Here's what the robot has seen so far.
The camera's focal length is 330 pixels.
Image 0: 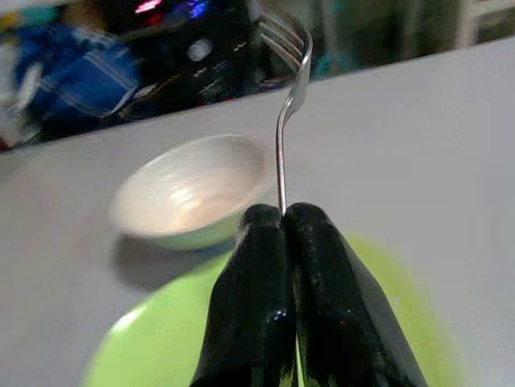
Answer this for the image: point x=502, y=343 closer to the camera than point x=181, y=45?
yep
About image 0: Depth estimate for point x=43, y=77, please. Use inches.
29.5 inches
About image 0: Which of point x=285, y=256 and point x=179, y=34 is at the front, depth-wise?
point x=285, y=256
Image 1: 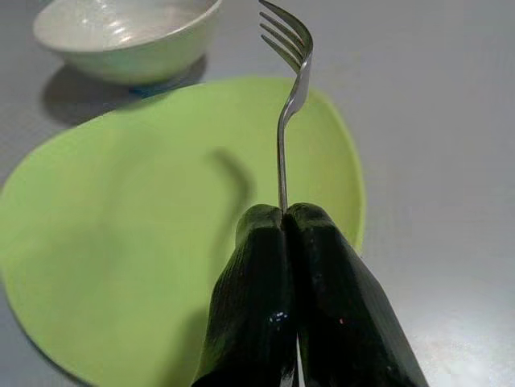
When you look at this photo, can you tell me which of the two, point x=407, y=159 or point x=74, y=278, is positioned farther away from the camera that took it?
point x=407, y=159
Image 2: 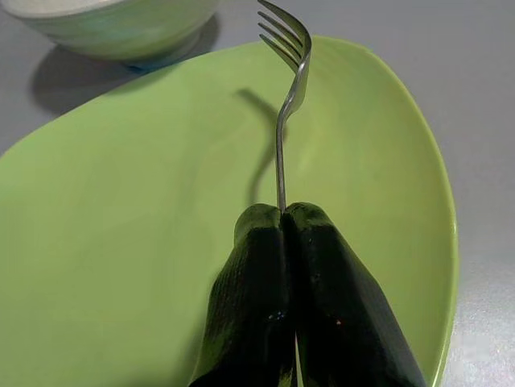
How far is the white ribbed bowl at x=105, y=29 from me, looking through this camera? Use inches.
6.4 inches
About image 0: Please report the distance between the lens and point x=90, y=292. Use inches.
11.5 inches
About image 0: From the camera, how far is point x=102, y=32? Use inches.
42.7 inches
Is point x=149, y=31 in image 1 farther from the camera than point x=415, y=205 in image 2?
yep
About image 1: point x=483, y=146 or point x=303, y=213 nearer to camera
point x=303, y=213
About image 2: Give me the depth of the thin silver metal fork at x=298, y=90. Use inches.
5.5 inches
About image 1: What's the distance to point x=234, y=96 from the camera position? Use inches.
9.0 inches
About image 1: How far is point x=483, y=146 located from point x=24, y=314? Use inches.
10.0 inches
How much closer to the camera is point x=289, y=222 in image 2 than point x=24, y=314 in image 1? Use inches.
2.1 inches
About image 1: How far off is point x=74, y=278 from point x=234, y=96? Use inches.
5.8 inches
